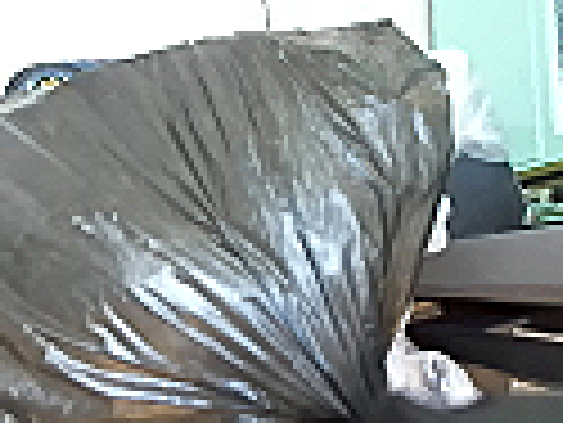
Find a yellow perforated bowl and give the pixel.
I can't spot any yellow perforated bowl.
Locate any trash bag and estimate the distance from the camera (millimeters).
(218, 204), 128 millimeters
